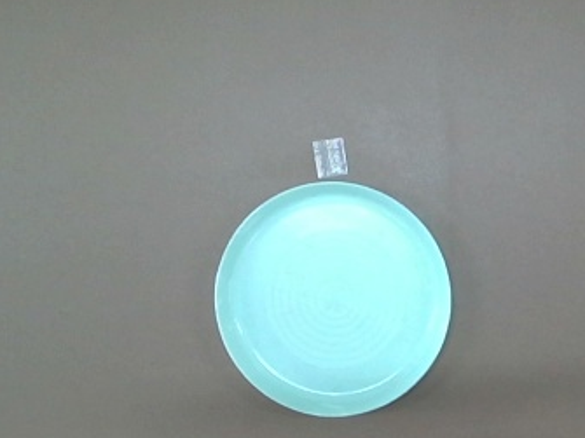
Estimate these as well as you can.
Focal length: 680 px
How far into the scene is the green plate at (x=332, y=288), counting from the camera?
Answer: Roughly 542 mm
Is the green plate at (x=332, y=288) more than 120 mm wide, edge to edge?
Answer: Yes
